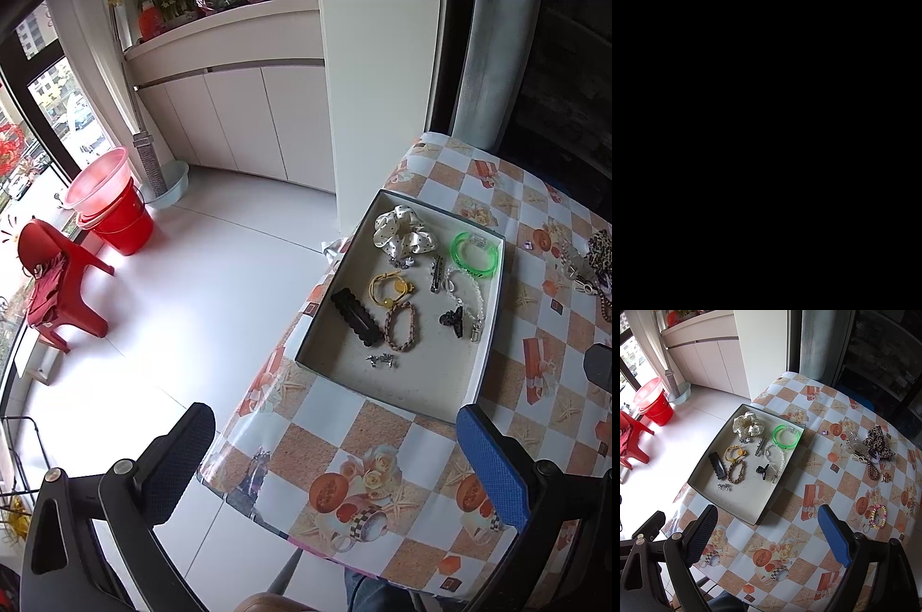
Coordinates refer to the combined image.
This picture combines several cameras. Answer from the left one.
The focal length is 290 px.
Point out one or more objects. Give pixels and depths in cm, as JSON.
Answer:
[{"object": "shallow grey tray", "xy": [424, 399], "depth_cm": 30.9}]

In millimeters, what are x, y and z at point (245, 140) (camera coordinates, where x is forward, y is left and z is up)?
(1071, 268, 699)

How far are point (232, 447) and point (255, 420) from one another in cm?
4.8

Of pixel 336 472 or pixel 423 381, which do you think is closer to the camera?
pixel 336 472

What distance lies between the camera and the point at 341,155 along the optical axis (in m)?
0.78

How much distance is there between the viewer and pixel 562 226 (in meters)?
0.39

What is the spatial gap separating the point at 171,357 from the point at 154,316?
21.8 centimetres

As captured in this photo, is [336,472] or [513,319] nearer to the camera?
[336,472]

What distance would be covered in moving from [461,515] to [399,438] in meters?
0.13

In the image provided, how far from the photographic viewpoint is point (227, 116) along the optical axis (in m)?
0.98

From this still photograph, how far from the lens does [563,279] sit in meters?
0.34

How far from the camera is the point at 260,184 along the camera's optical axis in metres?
1.32

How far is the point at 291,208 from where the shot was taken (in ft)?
4.01

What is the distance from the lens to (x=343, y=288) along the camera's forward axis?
0.38 metres

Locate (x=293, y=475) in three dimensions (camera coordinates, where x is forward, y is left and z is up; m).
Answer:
(0.297, 0.018, -0.195)

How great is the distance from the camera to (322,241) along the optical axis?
3.705 feet

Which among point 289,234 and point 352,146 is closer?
point 352,146

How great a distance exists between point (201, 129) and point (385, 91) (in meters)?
0.96
